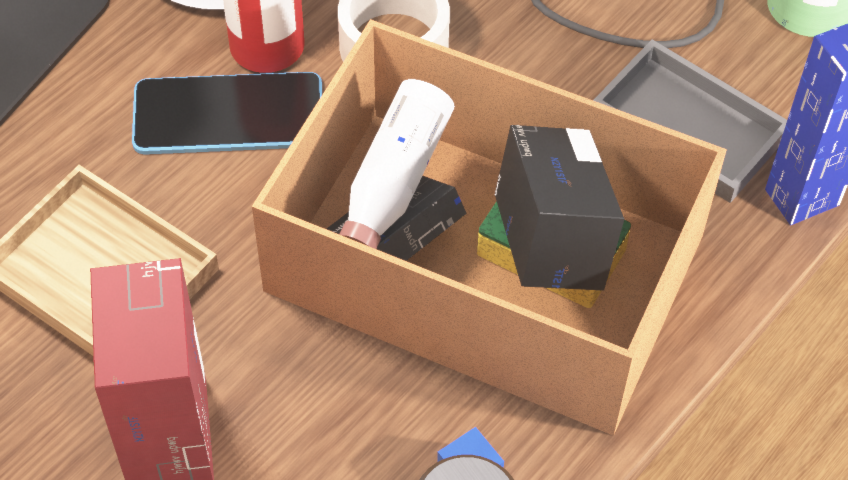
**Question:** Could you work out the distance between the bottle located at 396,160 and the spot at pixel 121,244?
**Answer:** Approximately 25 cm

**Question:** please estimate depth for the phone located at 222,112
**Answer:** Approximately 140 cm

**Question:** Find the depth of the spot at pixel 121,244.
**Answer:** Approximately 134 cm

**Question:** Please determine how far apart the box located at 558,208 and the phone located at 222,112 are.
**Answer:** Approximately 36 cm

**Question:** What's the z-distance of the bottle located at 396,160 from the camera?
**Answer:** Approximately 125 cm

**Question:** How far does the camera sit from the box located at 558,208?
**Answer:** Approximately 118 cm

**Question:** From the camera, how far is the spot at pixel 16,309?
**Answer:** Approximately 130 cm

